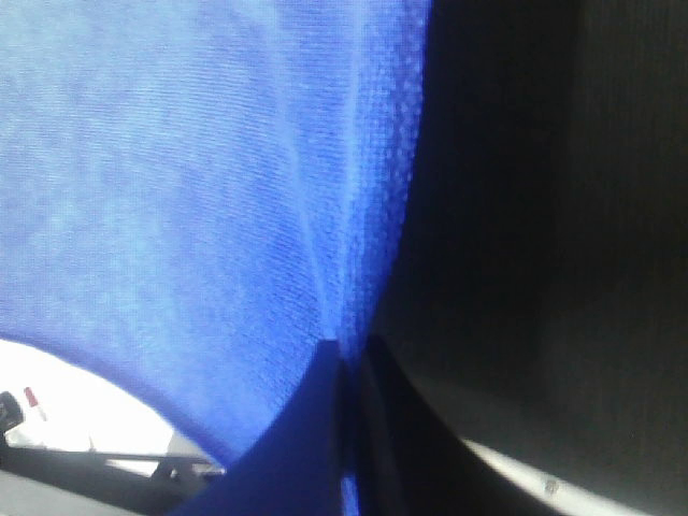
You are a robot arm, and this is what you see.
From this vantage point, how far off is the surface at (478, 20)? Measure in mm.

137 millimeters from the camera.

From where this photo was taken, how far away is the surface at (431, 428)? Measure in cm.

Depth: 8.1 centimeters.

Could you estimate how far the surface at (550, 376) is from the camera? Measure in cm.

I'd estimate 15.7 centimeters.

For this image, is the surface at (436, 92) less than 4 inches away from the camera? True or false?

False

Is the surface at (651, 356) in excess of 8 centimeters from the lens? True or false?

True

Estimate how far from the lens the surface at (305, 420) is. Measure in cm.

8.3 centimeters.

